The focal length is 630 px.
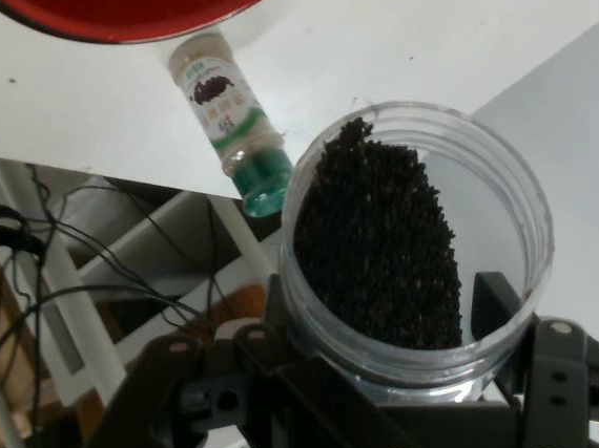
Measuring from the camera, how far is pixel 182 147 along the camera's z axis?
1.503 ft

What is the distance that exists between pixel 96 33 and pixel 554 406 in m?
0.191

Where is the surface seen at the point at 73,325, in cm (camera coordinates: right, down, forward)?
(-28.2, 12.7, 79.2)

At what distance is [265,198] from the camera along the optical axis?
13.33 inches

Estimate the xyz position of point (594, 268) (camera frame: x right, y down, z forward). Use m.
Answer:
(0.345, 0.052, 0.757)

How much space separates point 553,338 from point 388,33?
1.230ft

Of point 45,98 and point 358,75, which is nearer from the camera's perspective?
point 45,98

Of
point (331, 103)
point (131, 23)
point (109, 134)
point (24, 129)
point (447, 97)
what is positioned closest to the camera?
point (131, 23)

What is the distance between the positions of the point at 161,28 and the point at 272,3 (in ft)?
0.465

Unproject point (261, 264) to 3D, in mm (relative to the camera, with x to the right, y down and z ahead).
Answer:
(-73, 78, 1205)

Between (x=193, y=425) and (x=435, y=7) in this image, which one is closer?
(x=193, y=425)

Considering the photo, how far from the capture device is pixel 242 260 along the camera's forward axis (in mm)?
1265

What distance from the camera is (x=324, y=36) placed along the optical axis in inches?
16.98

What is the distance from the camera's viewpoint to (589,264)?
760 mm

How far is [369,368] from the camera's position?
0.149 metres

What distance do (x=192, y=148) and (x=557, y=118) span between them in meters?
0.494

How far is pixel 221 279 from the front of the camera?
127.8 centimetres

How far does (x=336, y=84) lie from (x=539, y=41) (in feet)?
0.954

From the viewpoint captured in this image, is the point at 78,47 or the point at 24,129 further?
the point at 24,129

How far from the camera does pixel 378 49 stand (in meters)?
0.494

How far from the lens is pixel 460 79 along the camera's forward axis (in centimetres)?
64.7

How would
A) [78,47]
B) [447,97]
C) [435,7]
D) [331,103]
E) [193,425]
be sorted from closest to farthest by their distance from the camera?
[193,425]
[78,47]
[435,7]
[331,103]
[447,97]
